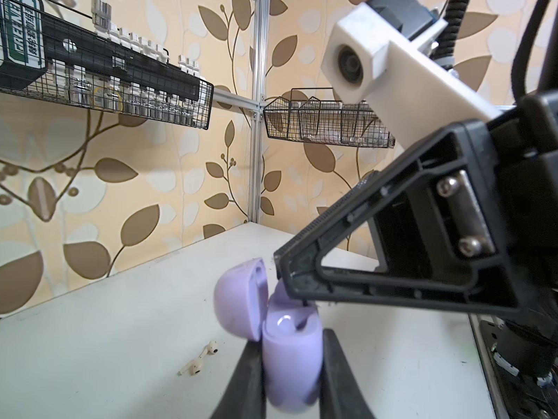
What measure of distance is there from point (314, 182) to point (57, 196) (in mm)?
662

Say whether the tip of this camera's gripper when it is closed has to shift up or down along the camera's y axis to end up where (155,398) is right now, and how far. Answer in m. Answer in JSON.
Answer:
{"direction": "down", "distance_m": 0.169}

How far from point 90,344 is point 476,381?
0.589m

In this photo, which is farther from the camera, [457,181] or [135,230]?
[135,230]

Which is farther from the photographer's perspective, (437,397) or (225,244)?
(225,244)

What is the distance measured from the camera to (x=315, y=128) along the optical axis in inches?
29.02

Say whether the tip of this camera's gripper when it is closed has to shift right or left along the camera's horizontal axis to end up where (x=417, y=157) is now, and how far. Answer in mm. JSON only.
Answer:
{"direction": "right", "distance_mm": 45}

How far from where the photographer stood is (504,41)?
50.8 centimetres

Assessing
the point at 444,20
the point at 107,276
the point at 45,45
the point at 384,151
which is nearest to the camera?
the point at 444,20

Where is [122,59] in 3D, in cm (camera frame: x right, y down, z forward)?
(-23.7, -21.3, 37.1)

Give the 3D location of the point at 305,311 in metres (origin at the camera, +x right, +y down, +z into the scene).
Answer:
(0.010, 0.034, 0.084)

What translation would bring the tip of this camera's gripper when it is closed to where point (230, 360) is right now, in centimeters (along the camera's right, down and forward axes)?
(-7.6, 15.9, 25.9)

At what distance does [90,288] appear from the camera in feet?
1.625

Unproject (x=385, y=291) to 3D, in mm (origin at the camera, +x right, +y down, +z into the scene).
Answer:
(40, 28, 84)

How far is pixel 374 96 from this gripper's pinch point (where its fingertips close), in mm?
127

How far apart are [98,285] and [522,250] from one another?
2.101ft

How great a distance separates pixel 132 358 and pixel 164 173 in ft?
1.366

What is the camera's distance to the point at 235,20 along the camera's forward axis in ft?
2.440

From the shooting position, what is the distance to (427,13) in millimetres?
111

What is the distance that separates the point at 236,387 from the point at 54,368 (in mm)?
425

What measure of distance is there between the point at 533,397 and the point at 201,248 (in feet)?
2.343

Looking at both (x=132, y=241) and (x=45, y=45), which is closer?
(x=45, y=45)

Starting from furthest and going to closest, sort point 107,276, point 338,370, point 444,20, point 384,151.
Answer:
point 384,151 > point 107,276 > point 444,20 > point 338,370

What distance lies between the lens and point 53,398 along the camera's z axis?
0.299 m

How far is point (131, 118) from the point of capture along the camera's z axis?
1.803 ft

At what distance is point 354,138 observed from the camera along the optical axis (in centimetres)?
62.2

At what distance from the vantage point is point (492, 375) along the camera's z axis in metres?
0.338
